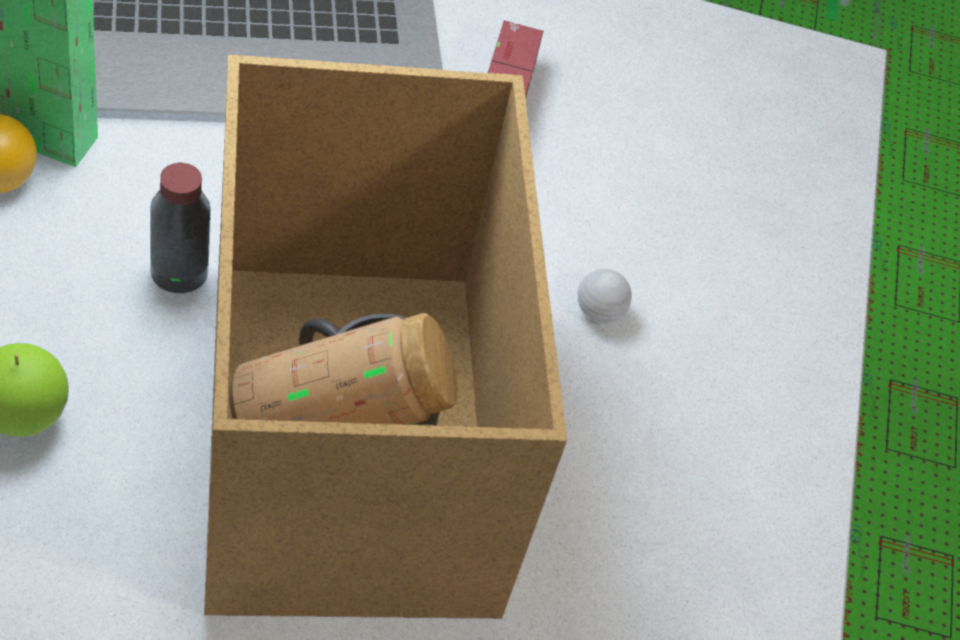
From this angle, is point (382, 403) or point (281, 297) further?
point (281, 297)

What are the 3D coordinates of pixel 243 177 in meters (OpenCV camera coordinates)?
(-0.170, -0.103, 1.136)

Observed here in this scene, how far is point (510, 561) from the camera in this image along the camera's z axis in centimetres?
101.0

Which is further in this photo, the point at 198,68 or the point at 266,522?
the point at 198,68

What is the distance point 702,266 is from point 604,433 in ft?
0.65

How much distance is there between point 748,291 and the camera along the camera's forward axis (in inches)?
50.93

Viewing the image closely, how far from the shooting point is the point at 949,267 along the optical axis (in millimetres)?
2446

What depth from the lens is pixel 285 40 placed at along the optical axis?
137.1 cm

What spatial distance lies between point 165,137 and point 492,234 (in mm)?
325

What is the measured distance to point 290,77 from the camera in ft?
3.48

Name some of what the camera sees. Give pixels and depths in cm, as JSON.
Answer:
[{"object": "jar", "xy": [352, 377], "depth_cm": 97.3}, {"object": "ball", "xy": [604, 295], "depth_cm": 121.6}]

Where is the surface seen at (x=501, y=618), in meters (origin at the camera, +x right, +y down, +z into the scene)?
(0.015, 0.203, 1.073)

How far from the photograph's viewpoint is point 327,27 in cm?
139.0

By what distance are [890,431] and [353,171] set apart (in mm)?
1306

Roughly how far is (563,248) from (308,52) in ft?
0.94

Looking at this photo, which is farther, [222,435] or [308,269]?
[308,269]

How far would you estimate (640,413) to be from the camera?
1.20m

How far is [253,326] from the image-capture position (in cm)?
118.7
